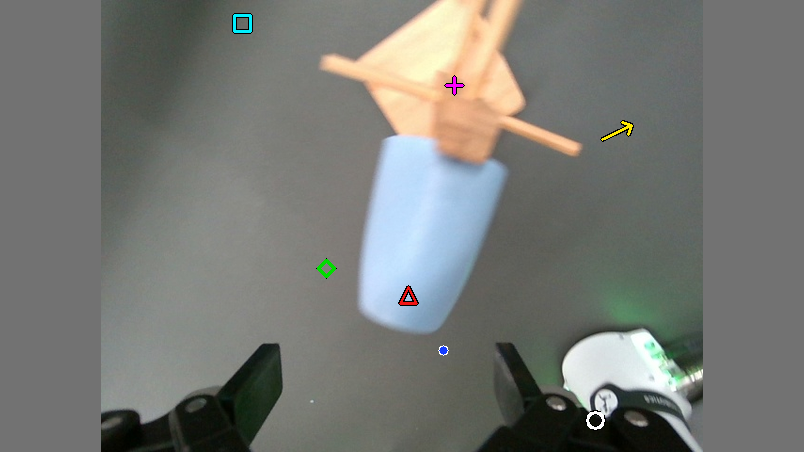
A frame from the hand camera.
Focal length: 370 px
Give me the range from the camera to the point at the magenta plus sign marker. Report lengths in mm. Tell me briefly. About 196 millimetres.
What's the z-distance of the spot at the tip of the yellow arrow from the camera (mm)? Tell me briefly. Roughly 477 millimetres.
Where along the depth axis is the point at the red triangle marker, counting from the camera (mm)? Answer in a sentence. It's roughly 215 millimetres from the lens.
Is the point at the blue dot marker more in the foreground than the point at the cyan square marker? no
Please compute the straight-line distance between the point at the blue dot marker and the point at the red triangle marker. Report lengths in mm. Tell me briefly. About 487 millimetres apart.
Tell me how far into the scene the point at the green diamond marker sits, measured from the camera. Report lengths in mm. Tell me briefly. Looks like 601 millimetres.
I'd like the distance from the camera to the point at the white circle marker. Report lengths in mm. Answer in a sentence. It's roughly 105 millimetres from the lens.
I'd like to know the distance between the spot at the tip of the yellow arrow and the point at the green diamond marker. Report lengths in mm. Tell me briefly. 492 millimetres
